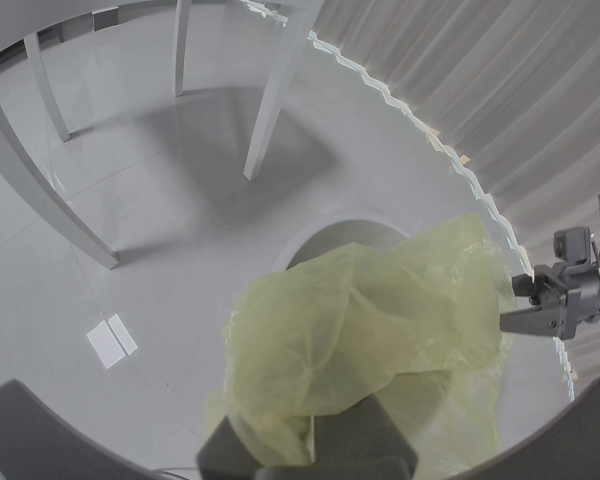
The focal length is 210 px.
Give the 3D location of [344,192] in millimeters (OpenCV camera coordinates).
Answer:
(121, -129, 561)

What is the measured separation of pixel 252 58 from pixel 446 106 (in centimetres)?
101.6

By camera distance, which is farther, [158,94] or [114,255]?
[158,94]

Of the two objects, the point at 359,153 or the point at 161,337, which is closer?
the point at 161,337

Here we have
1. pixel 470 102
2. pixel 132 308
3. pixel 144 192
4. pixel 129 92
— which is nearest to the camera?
pixel 132 308

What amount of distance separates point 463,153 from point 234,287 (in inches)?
52.13

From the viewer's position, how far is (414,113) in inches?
38.81

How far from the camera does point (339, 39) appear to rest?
989mm

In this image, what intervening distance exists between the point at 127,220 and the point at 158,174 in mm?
120

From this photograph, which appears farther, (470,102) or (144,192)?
(470,102)

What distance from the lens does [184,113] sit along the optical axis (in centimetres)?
47.0

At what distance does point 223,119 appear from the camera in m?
0.51

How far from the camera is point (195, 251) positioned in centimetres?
36.9

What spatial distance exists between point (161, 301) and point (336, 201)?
0.44m

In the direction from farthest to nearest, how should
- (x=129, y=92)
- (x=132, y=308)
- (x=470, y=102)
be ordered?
(x=470, y=102), (x=129, y=92), (x=132, y=308)

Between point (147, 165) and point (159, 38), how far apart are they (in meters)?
0.76

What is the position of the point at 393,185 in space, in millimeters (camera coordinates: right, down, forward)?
(314, -175, 661)

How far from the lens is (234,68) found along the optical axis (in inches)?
24.54

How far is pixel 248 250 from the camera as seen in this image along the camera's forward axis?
0.41 metres

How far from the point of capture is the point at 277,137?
0.55 m

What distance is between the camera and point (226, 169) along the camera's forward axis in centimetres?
45.6

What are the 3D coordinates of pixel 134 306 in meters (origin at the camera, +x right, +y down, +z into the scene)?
(-0.270, 0.117, 0.293)

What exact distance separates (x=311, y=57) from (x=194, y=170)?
1.01 m
